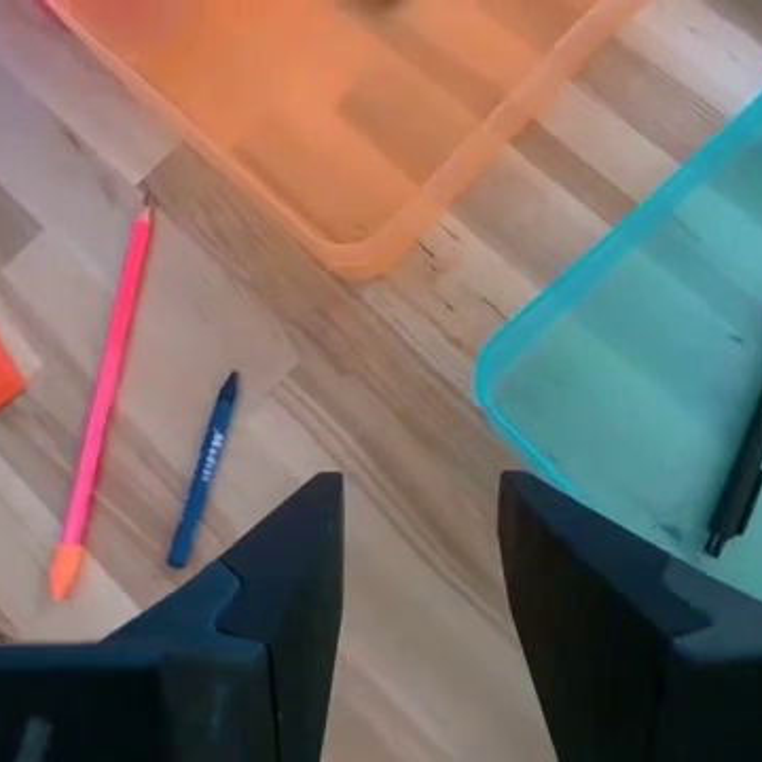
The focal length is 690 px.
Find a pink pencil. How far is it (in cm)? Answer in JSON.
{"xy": [66, 561], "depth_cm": 29.9}
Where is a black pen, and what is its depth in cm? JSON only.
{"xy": [744, 483], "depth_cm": 28.3}
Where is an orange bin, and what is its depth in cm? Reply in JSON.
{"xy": [348, 102], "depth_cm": 33.2}
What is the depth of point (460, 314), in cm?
31.1
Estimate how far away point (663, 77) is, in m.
0.323
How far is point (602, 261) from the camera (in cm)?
30.9
